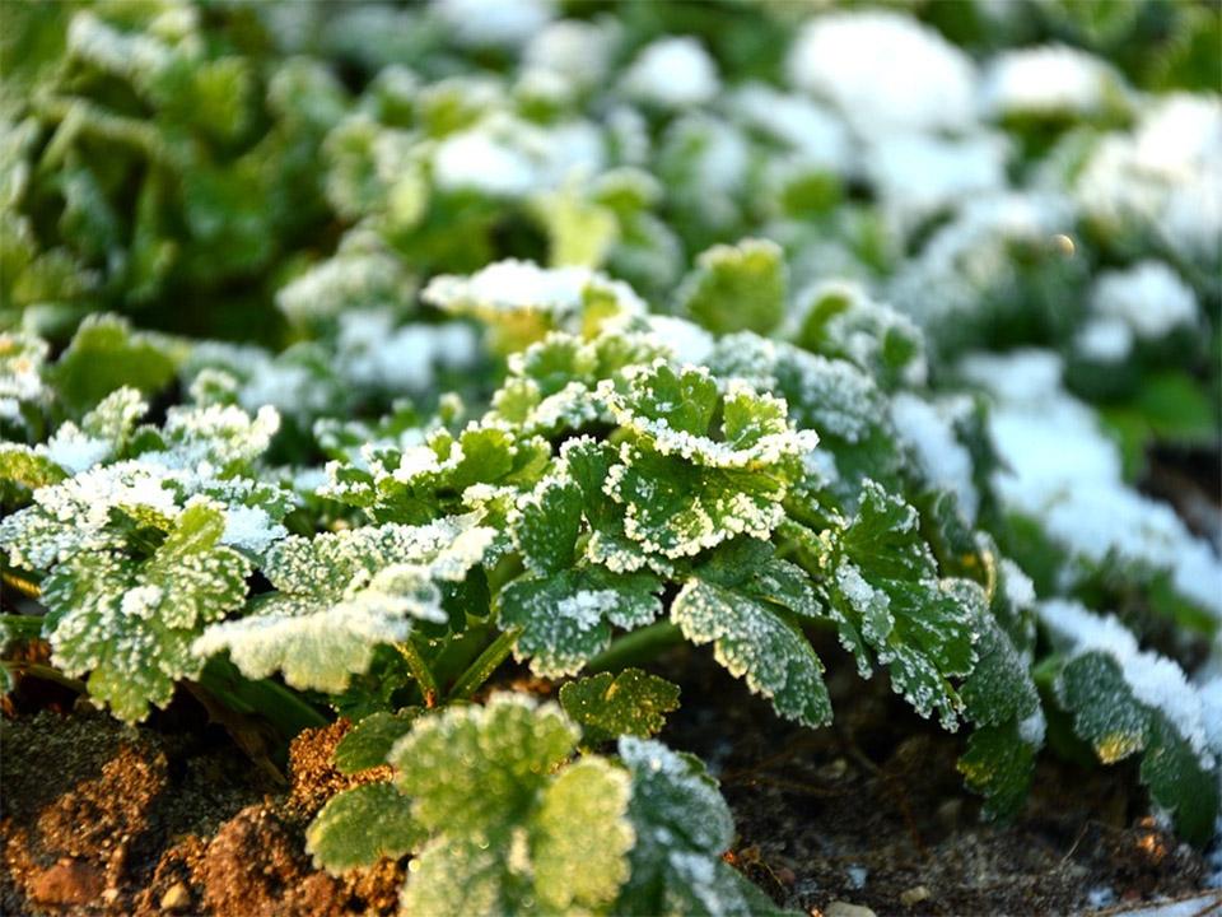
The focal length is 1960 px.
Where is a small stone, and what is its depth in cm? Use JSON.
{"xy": [66, 884], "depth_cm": 34.2}
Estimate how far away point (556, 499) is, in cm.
34.8
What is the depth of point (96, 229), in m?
0.513
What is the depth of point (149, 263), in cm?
51.1
